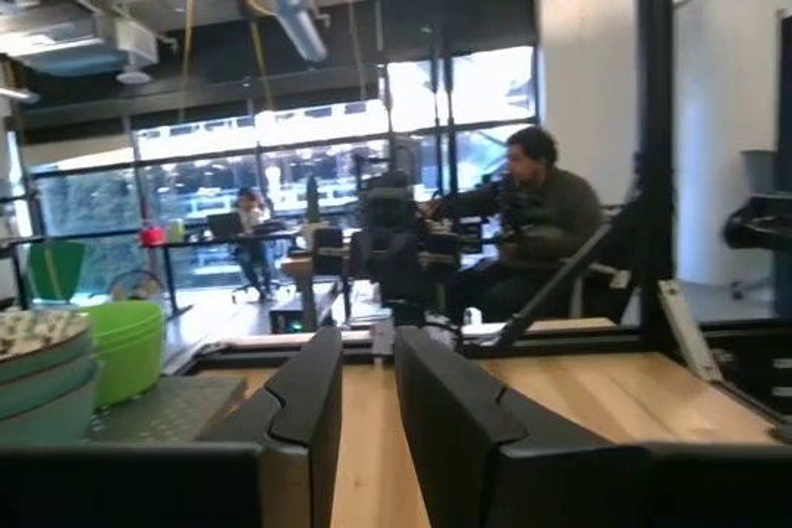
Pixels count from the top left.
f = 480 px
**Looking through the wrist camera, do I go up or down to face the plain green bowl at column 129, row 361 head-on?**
down

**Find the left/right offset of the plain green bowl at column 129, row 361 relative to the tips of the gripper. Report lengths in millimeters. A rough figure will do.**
left 158

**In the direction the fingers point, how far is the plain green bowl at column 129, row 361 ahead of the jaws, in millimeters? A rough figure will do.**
210

